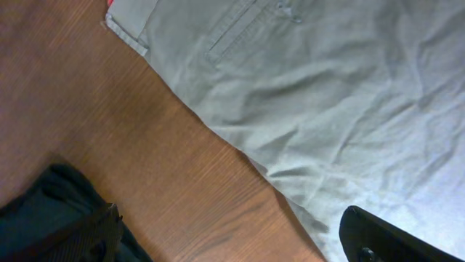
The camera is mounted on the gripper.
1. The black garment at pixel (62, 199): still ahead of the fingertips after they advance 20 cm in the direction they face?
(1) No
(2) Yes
(1) No
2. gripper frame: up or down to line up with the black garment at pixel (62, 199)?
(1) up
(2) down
(2) down
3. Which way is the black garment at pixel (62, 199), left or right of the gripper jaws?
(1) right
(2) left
(2) left
